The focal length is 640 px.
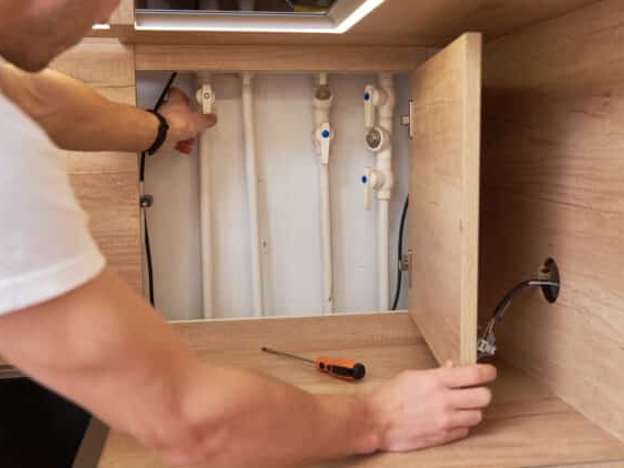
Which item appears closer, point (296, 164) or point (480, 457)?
point (480, 457)

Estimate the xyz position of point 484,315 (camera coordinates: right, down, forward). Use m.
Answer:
(0.37, 0.18, 1.39)

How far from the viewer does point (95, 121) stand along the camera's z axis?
119cm

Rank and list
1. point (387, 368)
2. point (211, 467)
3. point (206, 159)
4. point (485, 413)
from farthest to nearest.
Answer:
point (206, 159), point (387, 368), point (485, 413), point (211, 467)

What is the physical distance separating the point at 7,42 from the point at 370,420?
687 mm

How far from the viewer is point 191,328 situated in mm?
1407

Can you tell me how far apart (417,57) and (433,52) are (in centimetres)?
4

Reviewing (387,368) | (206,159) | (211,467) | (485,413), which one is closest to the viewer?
(211,467)

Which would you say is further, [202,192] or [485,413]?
[202,192]

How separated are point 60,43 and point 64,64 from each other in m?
0.46

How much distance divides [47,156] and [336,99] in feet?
3.67

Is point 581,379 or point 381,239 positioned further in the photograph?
point 381,239

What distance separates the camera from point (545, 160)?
1.11m

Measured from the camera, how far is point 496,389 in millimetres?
1116

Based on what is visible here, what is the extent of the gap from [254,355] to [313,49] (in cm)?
65

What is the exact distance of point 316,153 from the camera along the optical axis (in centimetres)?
155

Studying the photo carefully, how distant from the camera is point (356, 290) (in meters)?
1.63

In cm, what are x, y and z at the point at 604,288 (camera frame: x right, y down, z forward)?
(43, 8, 94)

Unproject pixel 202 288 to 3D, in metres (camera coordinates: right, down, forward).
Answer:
(-0.26, 0.13, 1.56)

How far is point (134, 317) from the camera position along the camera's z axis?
0.55 m

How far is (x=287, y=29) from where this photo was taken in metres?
1.17

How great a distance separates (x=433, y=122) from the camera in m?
1.10

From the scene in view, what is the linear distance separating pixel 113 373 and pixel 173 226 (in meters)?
1.01
